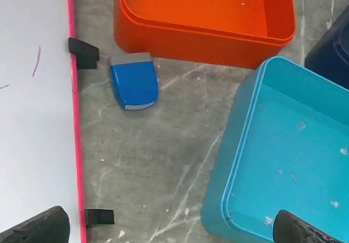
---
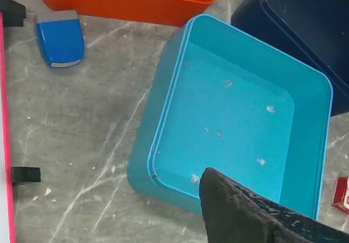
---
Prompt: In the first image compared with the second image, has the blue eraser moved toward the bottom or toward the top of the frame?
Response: toward the bottom

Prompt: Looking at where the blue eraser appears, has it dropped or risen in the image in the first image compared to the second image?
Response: dropped

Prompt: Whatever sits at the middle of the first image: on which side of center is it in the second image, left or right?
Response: left

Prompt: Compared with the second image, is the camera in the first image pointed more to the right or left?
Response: left

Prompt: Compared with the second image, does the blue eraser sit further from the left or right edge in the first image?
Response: left

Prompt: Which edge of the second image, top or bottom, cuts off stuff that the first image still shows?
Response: top

